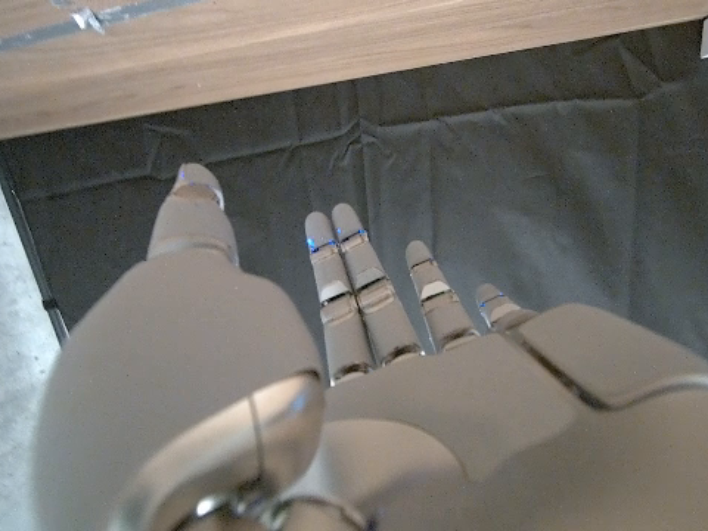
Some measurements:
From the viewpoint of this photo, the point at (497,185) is 512 mm away.
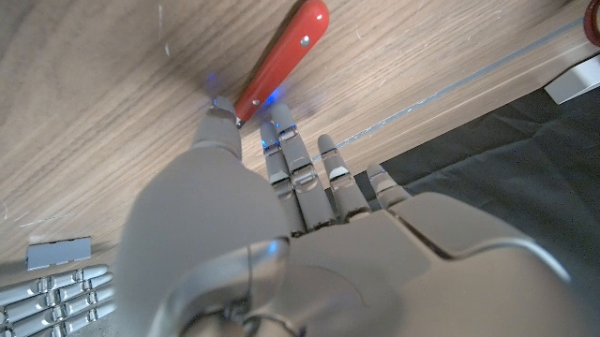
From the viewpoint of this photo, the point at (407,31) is 156 mm away.
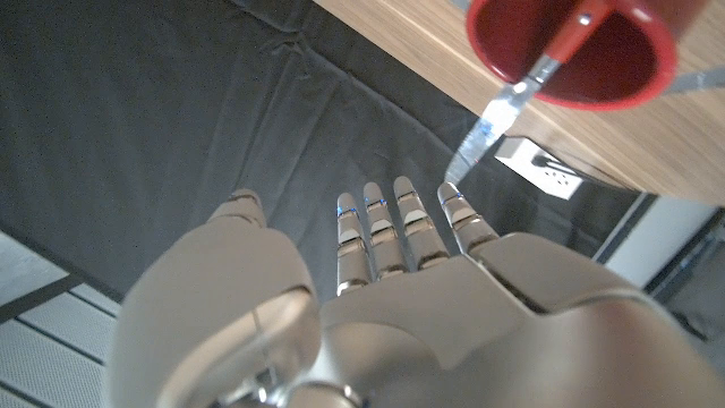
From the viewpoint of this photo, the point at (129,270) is 678 mm away.
